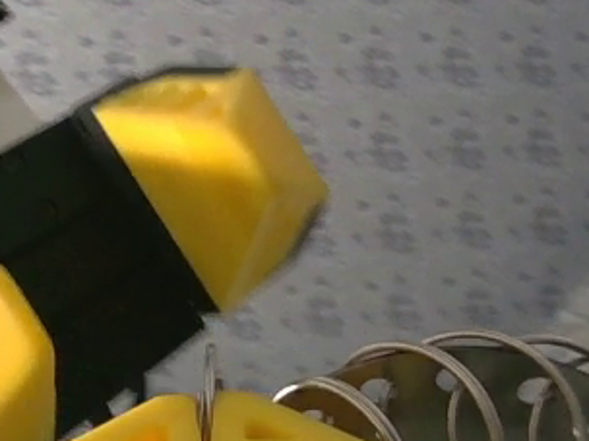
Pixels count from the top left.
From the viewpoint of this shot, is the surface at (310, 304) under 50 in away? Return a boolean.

True

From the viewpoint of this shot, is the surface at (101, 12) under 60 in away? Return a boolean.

True

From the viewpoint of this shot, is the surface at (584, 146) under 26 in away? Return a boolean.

False

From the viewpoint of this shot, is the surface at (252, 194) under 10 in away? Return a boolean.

True

